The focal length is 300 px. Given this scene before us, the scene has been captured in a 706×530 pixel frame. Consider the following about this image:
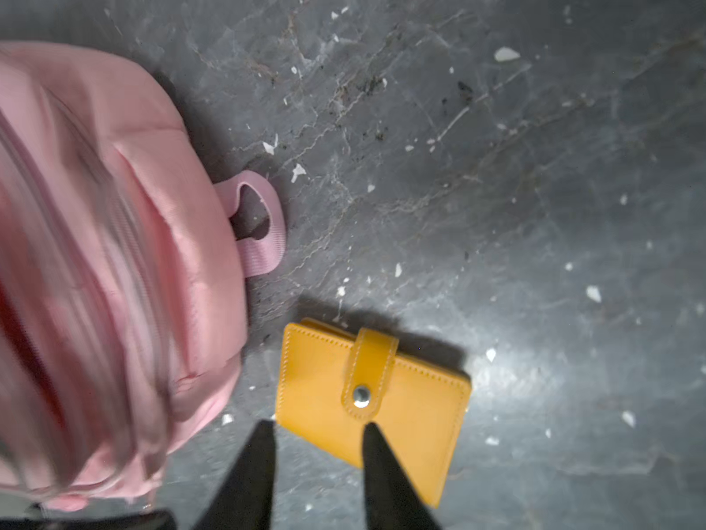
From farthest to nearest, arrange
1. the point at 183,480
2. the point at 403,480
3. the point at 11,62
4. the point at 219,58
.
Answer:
the point at 183,480 → the point at 219,58 → the point at 11,62 → the point at 403,480

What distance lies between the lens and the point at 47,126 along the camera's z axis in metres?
0.122

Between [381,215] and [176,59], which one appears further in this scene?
[176,59]

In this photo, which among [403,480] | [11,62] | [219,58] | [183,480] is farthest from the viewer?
[183,480]

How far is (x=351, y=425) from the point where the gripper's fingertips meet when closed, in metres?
0.095

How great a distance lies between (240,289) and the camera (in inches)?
7.02

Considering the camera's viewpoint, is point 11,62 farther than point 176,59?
No

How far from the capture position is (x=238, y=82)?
17.6 cm

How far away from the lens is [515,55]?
0.444 ft

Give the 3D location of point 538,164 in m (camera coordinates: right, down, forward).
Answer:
(0.081, -0.042, 0.141)

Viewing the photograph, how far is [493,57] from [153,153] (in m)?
0.170

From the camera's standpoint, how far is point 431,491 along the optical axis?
0.169 metres

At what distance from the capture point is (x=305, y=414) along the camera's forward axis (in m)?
0.188

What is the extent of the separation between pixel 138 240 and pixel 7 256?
0.163 feet

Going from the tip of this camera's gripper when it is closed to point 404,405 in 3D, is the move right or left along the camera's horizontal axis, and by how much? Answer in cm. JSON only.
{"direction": "right", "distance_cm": 3.9}

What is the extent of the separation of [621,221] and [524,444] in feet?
0.370

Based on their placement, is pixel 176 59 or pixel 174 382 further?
pixel 176 59

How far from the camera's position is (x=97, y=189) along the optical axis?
133mm

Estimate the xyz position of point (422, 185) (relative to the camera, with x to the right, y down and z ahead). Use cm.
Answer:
(3.4, -3.8, 15.7)

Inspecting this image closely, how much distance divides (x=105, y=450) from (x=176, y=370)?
47 mm

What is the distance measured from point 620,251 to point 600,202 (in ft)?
0.070

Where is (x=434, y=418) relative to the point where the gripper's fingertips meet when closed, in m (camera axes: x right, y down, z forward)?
(0.054, 0.025, 0.068)

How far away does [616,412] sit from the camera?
0.152m

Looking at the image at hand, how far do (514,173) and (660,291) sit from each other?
0.073 metres

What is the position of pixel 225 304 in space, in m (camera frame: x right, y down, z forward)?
(-0.076, 0.022, 0.168)

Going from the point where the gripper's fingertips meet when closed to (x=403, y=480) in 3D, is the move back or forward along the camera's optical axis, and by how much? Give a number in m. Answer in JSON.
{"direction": "back", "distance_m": 0.024}

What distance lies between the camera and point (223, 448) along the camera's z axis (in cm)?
24.9
